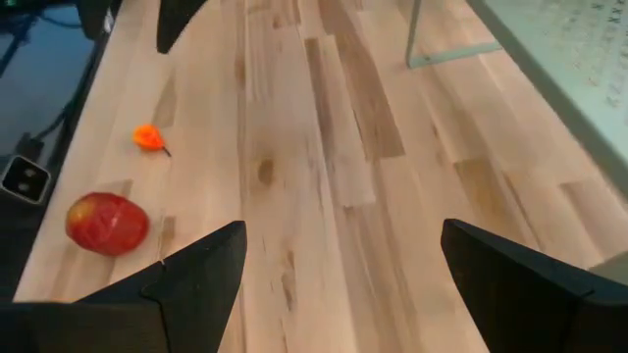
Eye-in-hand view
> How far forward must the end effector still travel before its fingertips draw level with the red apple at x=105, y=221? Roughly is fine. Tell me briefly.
The red apple at x=105, y=221: 151 mm.
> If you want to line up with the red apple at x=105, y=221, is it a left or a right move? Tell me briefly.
Left, as far as I can tell.
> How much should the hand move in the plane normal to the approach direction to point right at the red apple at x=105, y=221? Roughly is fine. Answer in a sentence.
It's 201 mm to the left and 78 mm down in the gripper's frame.
